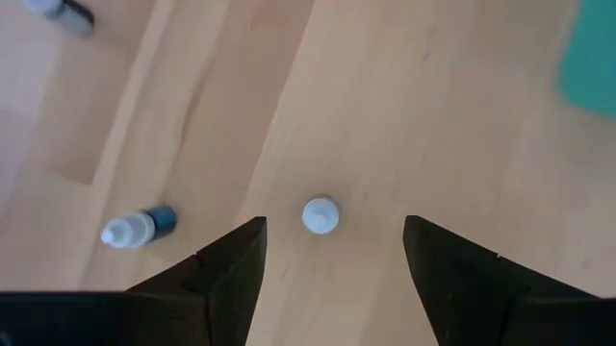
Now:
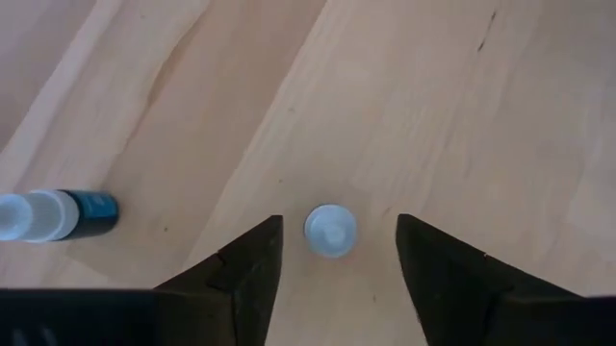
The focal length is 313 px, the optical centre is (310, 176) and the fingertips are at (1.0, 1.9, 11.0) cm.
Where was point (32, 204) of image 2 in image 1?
[130, 224]
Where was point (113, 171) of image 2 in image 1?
[167, 189]
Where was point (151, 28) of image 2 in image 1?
[175, 81]
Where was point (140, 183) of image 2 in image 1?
[187, 195]
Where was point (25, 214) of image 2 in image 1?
[128, 231]
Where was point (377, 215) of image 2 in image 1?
[358, 200]
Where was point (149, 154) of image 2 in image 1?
[189, 173]
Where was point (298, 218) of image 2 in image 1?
[298, 208]
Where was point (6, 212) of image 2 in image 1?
[118, 231]
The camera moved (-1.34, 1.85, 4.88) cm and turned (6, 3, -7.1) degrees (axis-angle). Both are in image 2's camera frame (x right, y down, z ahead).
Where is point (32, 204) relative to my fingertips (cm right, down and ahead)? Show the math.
Match in image 1: (130, 224)
Lens distortion: small
Without the rotation = (130, 224) rotated by (-6, -3, 7.1) degrees = (97, 235)
Parallax in x = 97 - 32 = 65 px
Pixels from centre = 97 - 310 = -213 px
Depth = (focal length * move right - pixels from centre * move ahead) / parallax = (313 * (-1.34) - (-213) * 4.88) / 65 = (-419.42 - (-1039.44)) / 65 = 620.02 / 65 = 9.5 cm
Right of the camera = (x - centre x) * depth / focal length = (32 - 310) * 9.5 / 313 = -8.4 cm
Down from the camera = (y - centre y) * depth / focal length = (204 - 176) * 9.5 / 313 = 0.8 cm
From the fingertips = (right, down, depth) - fingertips = (-8.4, 0.8, 9.5) - (1.0, 1.9, 11.0) = (-9.4, -1.1, -1.5) cm
Between the fingers? no
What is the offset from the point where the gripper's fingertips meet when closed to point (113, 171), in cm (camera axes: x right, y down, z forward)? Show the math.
Match in image 1: (167, 189)
Lens distortion: small
Without the rotation = (167, 189) rotated by (-6, -3, 7.1) degrees = (143, 203)
Parallax in y = 203 - 171 = 32 px
Pixels from centre = 203 - 176 = 27 px
Depth = (focal length * move down - pixels from centre * move ahead) / parallax = (313 * 1.85 - 27 * 4.88) / 32 = (579.05 - 131.76) / 32 = 447.29 / 32 = 14.0 cm
Right of the camera ~ -9.0 cm
Down from the camera ~ -0.2 cm
From the fingertips = (right, down, depth) - fingertips = (-9.0, -0.2, 14.0) - (1.0, 1.9, 11.0) = (-10.0, -2.1, 3.0) cm
Between the fingers? no
